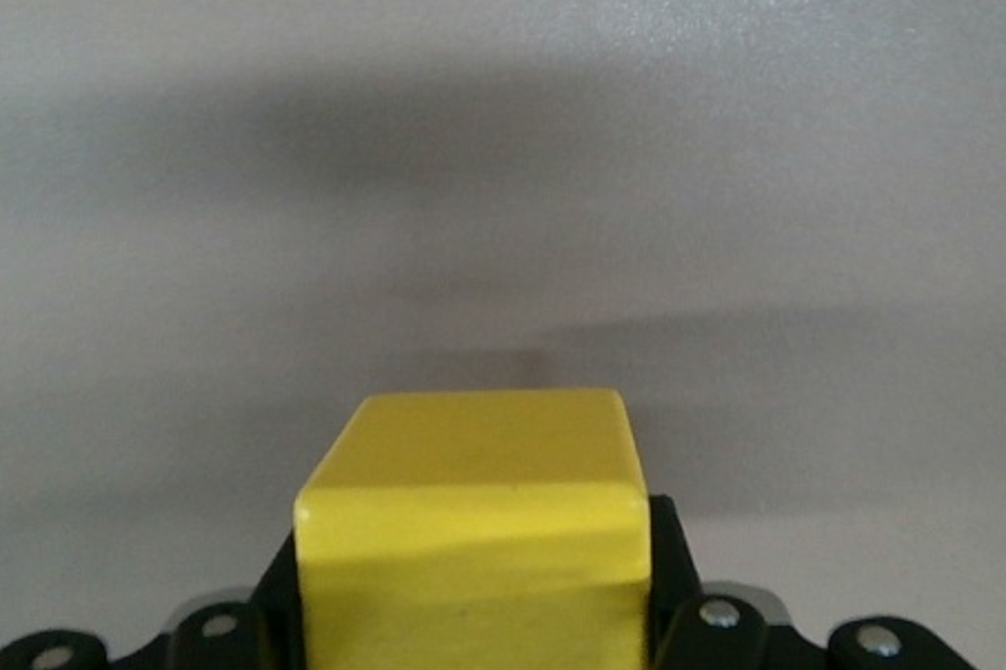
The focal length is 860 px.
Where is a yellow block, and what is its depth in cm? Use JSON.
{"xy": [476, 522], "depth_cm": 12.0}
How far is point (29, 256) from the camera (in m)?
0.19
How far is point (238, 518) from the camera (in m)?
0.20
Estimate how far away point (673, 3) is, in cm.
18.1
